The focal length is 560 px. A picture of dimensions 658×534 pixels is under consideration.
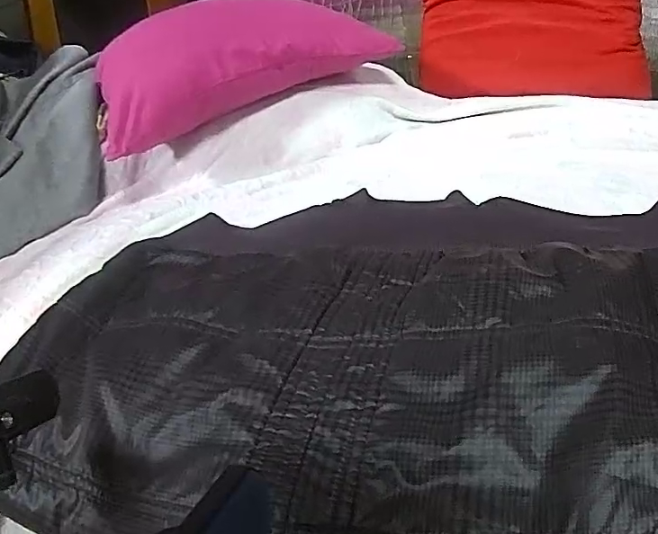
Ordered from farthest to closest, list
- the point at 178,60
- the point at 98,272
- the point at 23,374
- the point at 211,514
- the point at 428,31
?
the point at 428,31 > the point at 178,60 > the point at 98,272 > the point at 23,374 > the point at 211,514

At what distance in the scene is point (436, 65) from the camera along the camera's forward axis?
872 mm

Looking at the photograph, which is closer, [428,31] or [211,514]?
[211,514]

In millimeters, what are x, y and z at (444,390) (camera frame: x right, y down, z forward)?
(50, 54, 236)

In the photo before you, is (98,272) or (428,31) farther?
(428,31)

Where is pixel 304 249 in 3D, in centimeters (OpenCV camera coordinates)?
(-1.7, -1.2, 39.3)

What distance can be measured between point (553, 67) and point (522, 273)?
0.651 m

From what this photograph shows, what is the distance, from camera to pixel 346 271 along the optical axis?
0.339m

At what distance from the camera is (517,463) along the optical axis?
20.3 centimetres

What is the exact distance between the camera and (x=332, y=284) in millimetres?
326

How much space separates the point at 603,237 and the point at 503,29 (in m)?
0.618

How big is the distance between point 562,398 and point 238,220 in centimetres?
41.3

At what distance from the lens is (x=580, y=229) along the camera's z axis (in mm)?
381

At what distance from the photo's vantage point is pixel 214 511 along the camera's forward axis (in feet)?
0.305

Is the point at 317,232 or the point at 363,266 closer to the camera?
the point at 363,266

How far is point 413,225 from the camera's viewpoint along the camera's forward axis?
1.320 feet

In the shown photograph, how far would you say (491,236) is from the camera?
14.80 inches

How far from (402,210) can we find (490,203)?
0.072 m

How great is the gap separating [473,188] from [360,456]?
36.5cm

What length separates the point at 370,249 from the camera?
1.229 feet

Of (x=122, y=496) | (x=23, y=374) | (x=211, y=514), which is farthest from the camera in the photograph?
(x=23, y=374)

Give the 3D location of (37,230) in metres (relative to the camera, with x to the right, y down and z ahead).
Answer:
(-0.416, -0.056, 0.700)

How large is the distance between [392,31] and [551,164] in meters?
0.665
